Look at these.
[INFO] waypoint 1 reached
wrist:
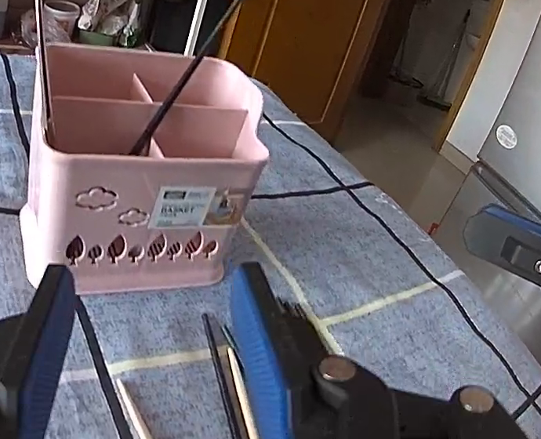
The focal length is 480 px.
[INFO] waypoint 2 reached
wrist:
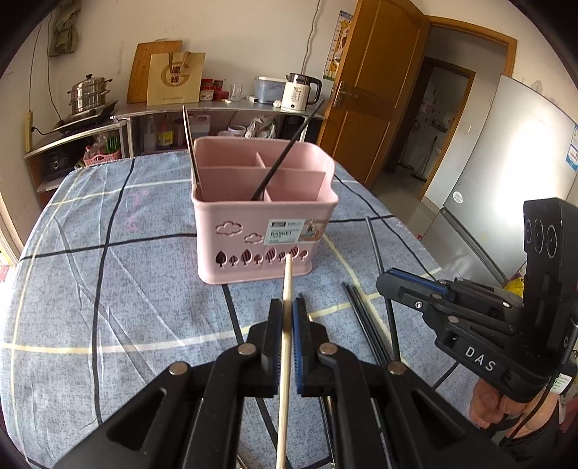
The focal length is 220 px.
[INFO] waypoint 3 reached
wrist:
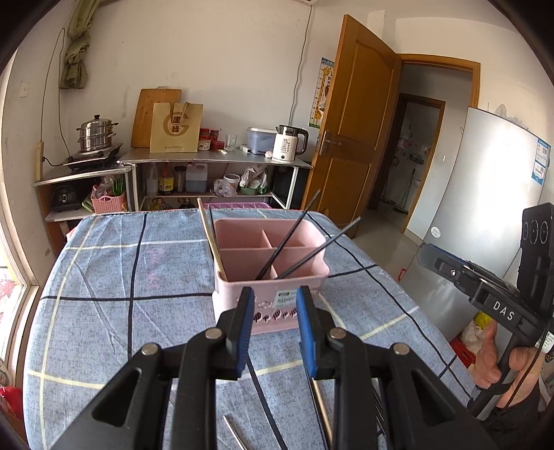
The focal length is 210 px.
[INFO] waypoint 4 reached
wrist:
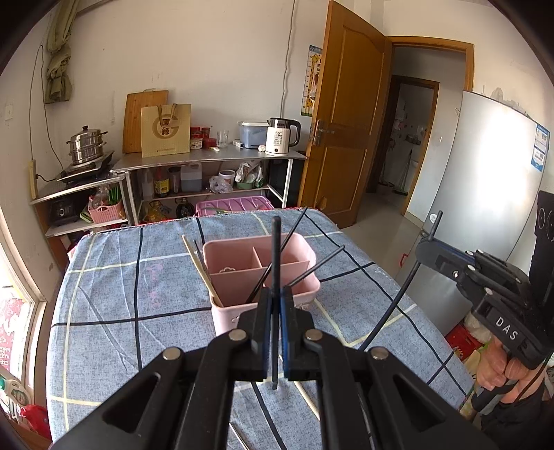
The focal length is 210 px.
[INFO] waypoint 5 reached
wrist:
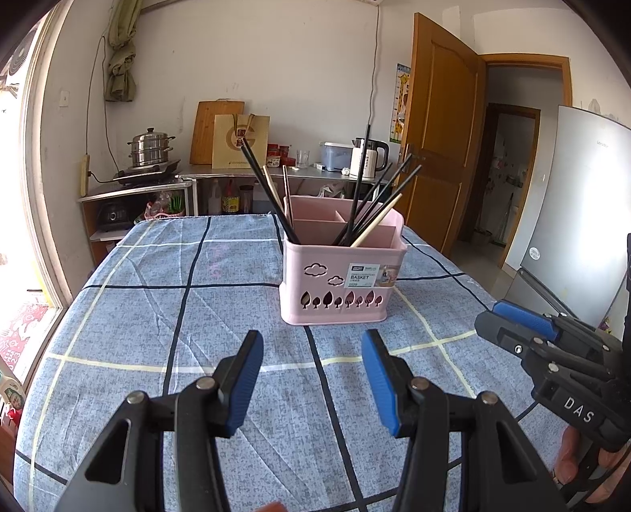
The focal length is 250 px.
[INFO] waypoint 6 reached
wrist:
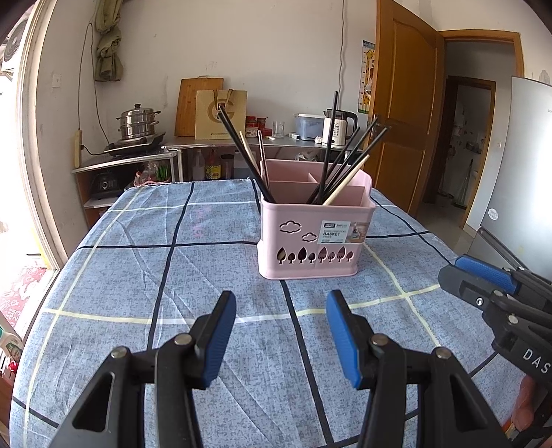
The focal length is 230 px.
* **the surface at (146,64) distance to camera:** 113.8 centimeters.
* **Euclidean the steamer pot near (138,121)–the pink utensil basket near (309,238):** 135.5 centimeters.
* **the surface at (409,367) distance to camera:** 5.9 centimeters.
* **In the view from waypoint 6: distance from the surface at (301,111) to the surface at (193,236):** 151.4 centimeters.
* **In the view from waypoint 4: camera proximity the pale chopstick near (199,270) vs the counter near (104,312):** The pale chopstick.
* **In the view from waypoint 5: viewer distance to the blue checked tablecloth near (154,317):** 26.8 centimeters.
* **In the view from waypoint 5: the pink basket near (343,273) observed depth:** 28.5 centimeters.
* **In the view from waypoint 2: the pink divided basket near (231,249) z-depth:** 22.6 centimeters.
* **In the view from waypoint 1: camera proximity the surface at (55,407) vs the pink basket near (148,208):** The surface at (55,407).
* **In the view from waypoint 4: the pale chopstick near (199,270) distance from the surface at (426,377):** 42.1 centimeters.
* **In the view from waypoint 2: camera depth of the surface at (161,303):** 20.9 centimeters.
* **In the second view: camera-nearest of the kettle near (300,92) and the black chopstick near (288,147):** The black chopstick.
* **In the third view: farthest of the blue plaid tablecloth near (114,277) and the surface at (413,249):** The surface at (413,249).
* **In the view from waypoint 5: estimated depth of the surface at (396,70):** 142.7 centimeters.
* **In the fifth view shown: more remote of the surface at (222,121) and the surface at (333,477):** The surface at (222,121).
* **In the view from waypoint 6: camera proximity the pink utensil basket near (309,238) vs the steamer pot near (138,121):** The pink utensil basket.
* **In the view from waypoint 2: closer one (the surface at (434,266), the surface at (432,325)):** The surface at (432,325).
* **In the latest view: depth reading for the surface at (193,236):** 37.4 centimeters.
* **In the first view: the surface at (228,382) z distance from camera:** 29.5 centimeters.
